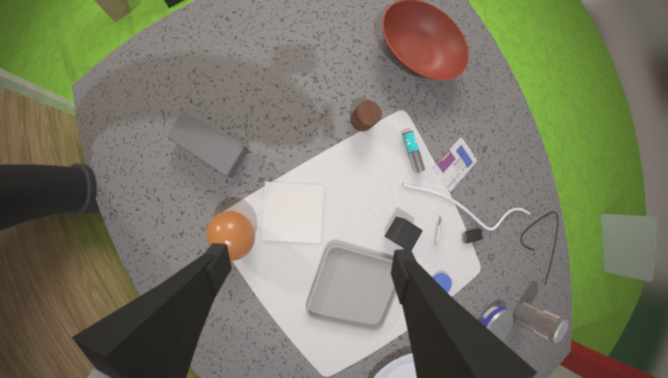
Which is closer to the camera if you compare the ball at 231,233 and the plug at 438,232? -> the ball
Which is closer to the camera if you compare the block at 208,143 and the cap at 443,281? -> the block
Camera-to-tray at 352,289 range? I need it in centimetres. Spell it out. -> thirty-seven centimetres
